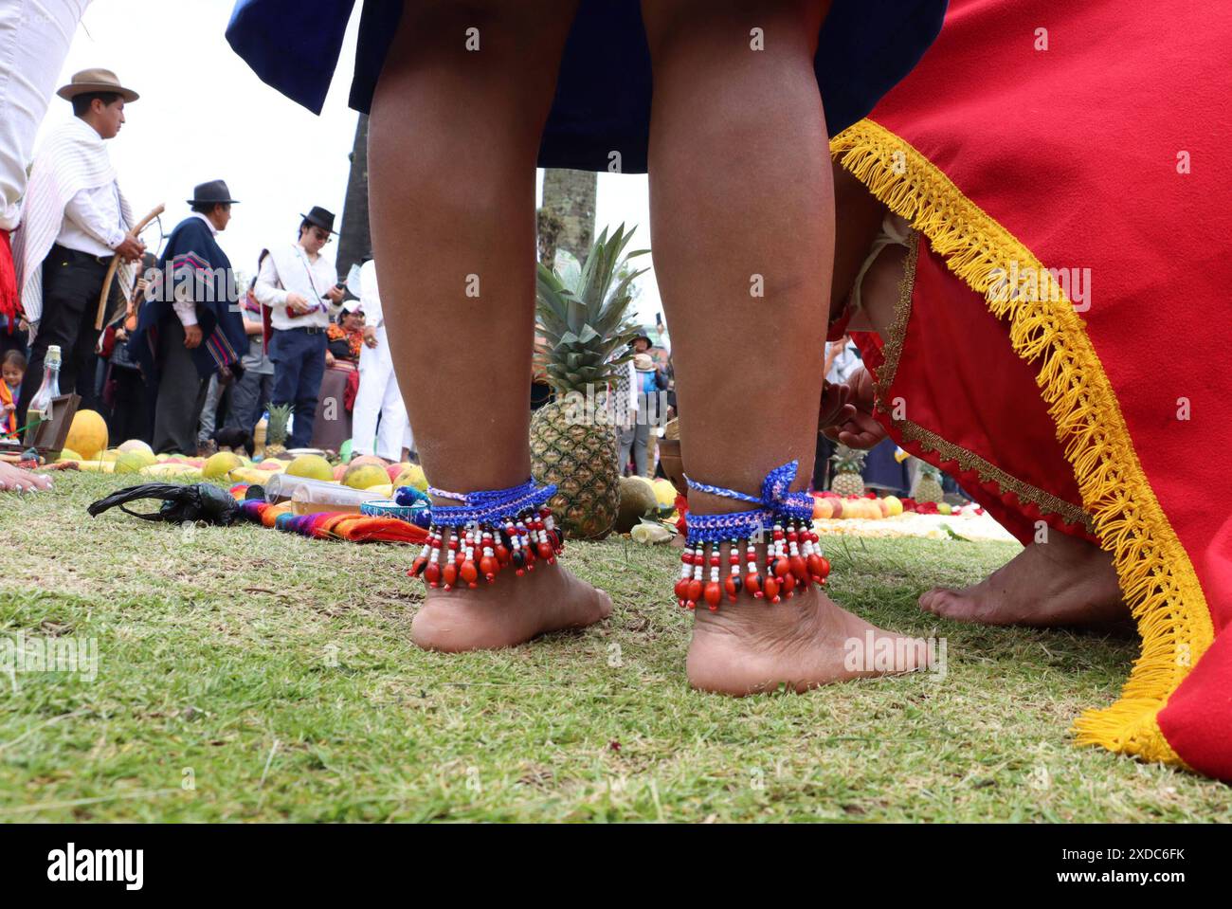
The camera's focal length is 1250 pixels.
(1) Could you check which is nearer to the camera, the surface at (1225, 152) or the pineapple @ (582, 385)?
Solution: surface at (1225, 152)
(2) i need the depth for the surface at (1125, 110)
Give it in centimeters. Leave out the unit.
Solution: 81.1
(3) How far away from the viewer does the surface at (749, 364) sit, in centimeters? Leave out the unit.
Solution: 73.0
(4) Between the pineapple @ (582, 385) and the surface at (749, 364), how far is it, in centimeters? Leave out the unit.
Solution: 71.6
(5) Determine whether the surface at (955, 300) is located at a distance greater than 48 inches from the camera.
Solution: Nope
